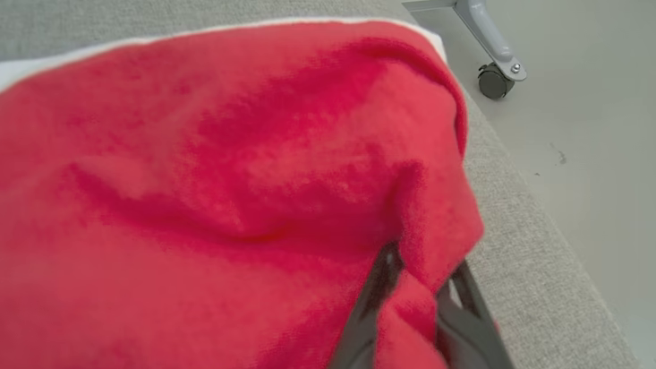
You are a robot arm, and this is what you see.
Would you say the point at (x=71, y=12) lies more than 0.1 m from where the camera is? Yes
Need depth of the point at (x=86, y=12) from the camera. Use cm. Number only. 23.9
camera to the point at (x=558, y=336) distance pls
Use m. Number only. 0.165
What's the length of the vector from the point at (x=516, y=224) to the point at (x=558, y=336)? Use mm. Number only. 50
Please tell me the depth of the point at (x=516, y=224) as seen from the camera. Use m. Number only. 0.186
